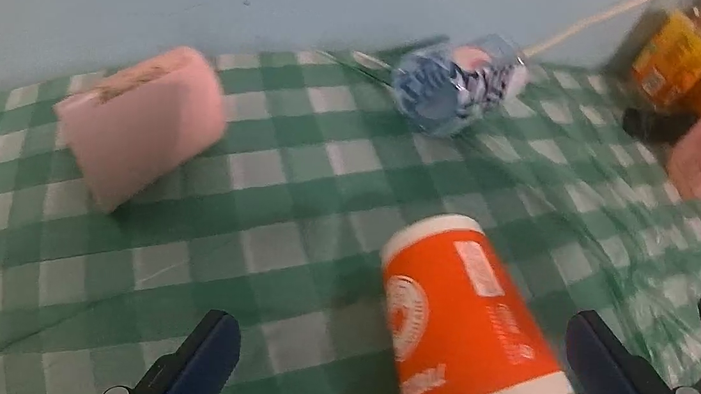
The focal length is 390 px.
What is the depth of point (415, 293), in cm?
17.9
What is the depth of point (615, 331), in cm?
26.2
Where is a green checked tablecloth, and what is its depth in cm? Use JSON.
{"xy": [276, 215], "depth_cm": 23.8}
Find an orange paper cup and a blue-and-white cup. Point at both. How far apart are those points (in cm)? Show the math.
Orange paper cup: at (468, 330), depth ~ 15.8 cm
Blue-and-white cup: at (455, 87), depth ~ 26.4 cm
Gap across the image ~ 13.2 cm
Depth gap = 26.4 - 15.8 = 10.6 cm
Straight-line distance = sqrt(gap across the image**2 + depth gap**2) = sqrt(13.2**2 + 10.6**2) = 16.9 cm
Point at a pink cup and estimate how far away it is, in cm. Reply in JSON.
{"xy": [148, 126], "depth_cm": 17.7}
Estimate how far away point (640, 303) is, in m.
0.284
